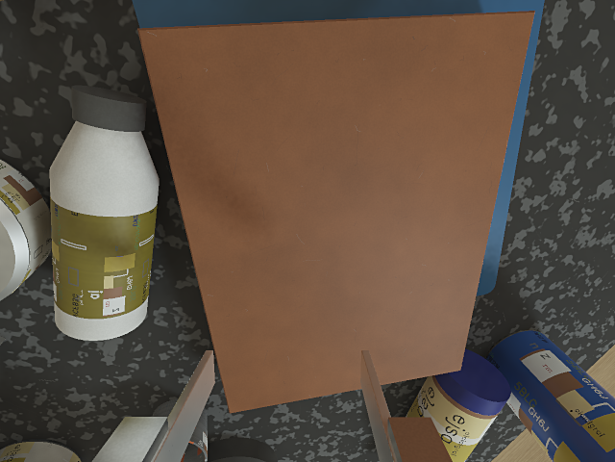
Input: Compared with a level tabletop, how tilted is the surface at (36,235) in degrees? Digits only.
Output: 90
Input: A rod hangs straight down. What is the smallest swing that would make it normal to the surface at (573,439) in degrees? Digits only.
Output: 90
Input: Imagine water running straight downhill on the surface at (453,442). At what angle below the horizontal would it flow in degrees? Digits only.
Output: 25
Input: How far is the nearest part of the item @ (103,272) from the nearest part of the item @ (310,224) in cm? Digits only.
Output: 0.7
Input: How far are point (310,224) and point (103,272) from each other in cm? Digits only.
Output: 10.8
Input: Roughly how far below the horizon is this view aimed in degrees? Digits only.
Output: 62
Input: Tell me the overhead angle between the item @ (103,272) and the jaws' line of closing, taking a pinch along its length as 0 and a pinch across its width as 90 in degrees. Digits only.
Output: 75
